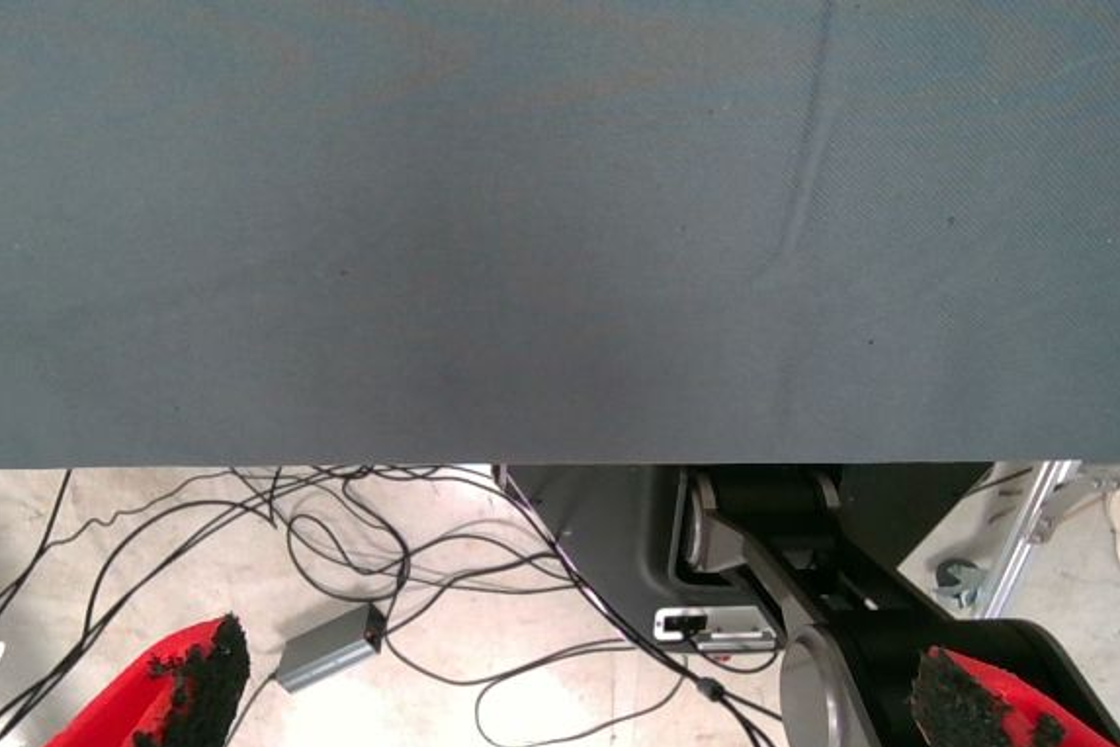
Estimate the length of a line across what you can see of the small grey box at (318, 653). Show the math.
Real span ≈ 24.2 cm
Edge pixels: (275, 674), (386, 621)
Span in pixels = sqrt((386 - 275)^2 + (674 - 621)^2) = 123 px
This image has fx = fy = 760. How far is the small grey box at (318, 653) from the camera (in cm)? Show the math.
Depth = focal length * real span / span in pixels = 760 * 24.2 / 123 = 149.5 cm
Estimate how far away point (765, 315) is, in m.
0.23
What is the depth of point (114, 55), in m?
0.19
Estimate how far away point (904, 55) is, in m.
0.19
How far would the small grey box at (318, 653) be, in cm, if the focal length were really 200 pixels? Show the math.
Depth = focal length * real span / span in pixels = 200 * 24.2 / 123 = 39.3 cm
